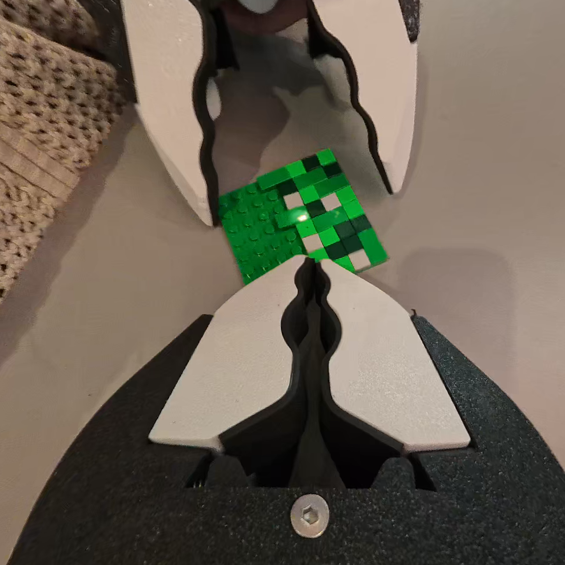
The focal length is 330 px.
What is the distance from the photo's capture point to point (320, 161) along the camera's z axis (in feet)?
0.552

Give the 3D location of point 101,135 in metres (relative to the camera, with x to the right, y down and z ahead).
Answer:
(-0.099, -0.082, 0.196)

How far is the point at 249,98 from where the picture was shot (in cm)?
19.2

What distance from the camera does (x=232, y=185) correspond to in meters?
0.176

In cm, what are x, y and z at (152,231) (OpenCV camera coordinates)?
(-6.5, -2.6, 17.5)

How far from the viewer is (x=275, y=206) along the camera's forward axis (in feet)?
0.542

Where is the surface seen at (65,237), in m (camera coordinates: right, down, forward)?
(-0.110, -0.024, 0.182)

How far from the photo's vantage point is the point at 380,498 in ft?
0.163

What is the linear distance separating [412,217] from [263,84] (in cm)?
11.6

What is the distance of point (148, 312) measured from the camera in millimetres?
162

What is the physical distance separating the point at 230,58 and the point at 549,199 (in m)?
0.186

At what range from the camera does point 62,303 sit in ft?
0.560

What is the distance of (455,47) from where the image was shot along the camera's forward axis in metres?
0.180

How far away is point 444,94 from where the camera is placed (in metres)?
0.173

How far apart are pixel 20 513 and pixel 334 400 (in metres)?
0.154

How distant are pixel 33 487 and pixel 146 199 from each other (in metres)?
0.136
